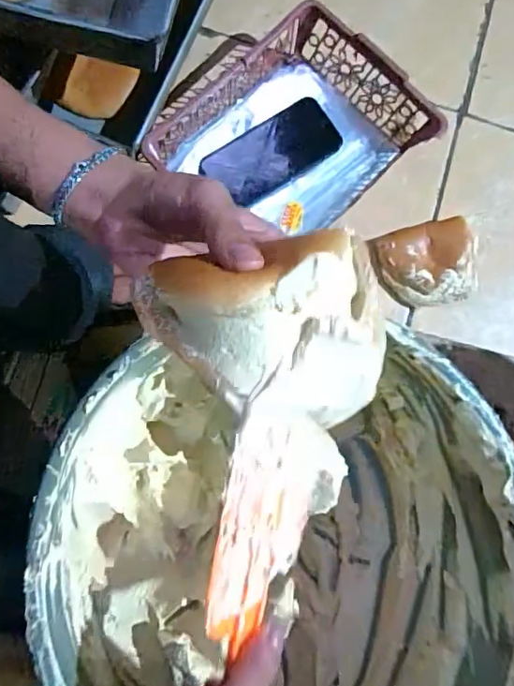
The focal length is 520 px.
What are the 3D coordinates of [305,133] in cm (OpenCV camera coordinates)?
(5.9, -26.8, 63.1)

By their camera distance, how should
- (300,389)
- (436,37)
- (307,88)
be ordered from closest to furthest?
(300,389) → (307,88) → (436,37)

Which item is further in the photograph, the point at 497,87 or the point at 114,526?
the point at 497,87

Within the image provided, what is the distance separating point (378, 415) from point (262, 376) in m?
0.389

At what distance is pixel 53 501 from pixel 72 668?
0.425 ft

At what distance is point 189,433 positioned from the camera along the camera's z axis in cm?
53.1

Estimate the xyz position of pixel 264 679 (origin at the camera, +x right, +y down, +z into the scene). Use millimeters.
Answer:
(0, 139, 253)

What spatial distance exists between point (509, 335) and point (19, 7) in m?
0.642

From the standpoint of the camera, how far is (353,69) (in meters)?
0.618

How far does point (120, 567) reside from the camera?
0.531 metres

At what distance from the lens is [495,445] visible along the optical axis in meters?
0.478

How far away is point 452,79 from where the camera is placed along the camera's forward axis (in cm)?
68.6

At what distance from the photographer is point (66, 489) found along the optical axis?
0.451 metres

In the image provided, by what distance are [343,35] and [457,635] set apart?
0.626 m

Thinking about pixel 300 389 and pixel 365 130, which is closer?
pixel 300 389

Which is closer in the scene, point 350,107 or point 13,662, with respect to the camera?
point 13,662

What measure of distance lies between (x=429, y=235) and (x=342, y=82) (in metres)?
0.223

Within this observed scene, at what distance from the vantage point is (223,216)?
0.249 metres

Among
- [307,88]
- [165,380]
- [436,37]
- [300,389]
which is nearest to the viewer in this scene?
[300,389]

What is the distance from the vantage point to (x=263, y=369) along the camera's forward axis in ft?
0.756

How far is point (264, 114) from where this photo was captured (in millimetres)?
631

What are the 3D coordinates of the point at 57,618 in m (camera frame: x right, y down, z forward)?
(-0.159, 0.207, 0.429)

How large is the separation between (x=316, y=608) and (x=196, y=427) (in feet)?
0.761
